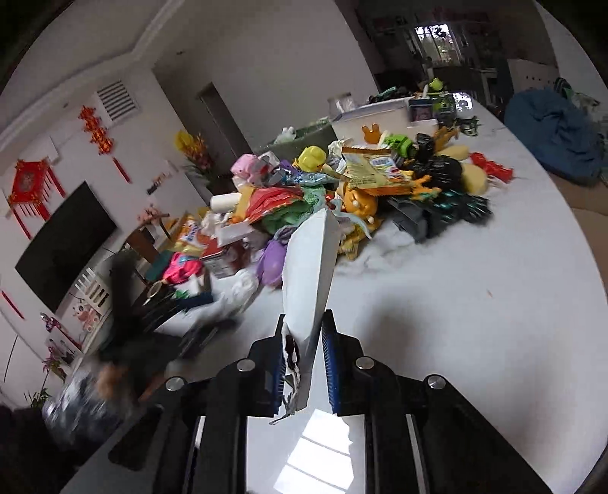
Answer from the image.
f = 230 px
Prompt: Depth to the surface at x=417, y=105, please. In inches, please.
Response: 15.3 in

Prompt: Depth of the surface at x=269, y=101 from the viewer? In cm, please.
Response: 285.0 cm

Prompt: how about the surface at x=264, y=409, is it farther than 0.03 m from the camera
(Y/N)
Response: Y

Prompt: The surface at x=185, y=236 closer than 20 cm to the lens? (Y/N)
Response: N

